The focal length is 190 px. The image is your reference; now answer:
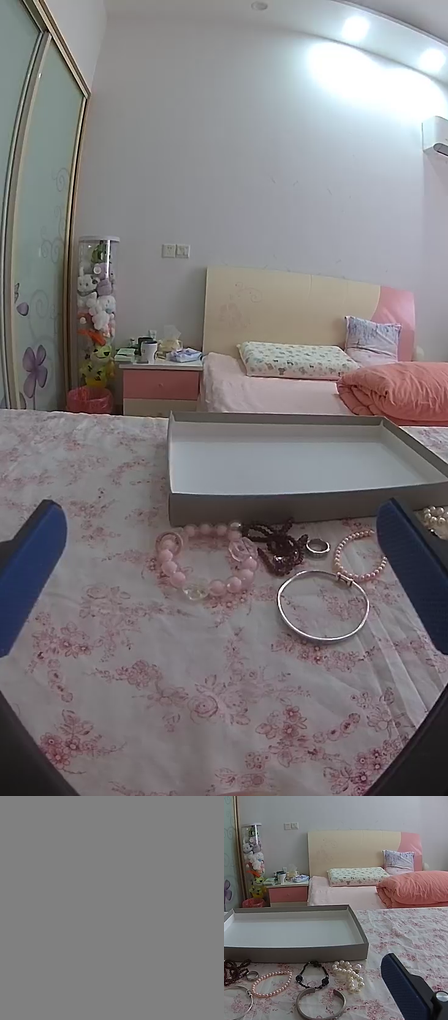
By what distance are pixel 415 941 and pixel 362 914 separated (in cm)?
19.3

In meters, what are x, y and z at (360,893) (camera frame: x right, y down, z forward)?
(0.220, -0.126, 1.731)

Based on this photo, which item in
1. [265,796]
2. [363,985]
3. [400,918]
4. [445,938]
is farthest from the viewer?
[265,796]

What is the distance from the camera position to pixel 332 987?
280mm

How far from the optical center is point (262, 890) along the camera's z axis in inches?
85.23

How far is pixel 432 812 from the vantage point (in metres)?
2.275

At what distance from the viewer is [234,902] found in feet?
6.796

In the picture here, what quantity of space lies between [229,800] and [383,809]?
1920 millimetres

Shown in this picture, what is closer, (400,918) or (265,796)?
(400,918)

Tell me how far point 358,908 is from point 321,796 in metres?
1.538

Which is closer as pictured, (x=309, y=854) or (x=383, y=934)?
(x=383, y=934)

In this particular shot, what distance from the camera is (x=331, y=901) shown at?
158.3 centimetres

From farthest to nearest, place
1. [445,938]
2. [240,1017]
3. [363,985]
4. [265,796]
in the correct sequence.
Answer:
[265,796] > [445,938] > [363,985] > [240,1017]

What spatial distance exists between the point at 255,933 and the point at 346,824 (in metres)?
2.146

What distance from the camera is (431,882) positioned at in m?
1.269

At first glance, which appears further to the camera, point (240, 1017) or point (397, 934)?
point (397, 934)

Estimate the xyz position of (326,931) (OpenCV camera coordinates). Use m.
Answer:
(-0.021, 0.054, 0.449)

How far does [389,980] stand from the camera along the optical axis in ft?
0.326

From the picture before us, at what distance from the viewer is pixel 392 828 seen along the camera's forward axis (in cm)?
230.8

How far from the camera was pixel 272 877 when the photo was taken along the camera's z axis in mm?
2279

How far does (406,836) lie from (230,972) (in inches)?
99.46

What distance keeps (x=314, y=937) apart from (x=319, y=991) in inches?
6.54

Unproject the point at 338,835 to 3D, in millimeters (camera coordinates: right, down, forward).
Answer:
(52, -866, 2227)
